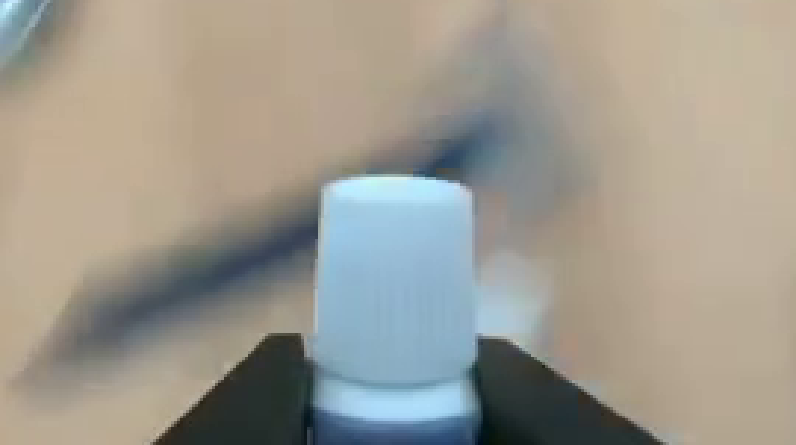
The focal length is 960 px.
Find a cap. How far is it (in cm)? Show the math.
Location: (393, 296)
Endpoints: (316, 281), (473, 281)
Size in pixels = 473 − 316 = 157 px
Actual size ≈ 1.6 cm
Depth = focal length × actual size / size in pixels = 960 × 1.6 / 157 = 9.8 cm
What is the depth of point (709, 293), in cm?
19.8
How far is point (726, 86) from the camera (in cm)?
20.9
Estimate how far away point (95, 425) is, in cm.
21.2
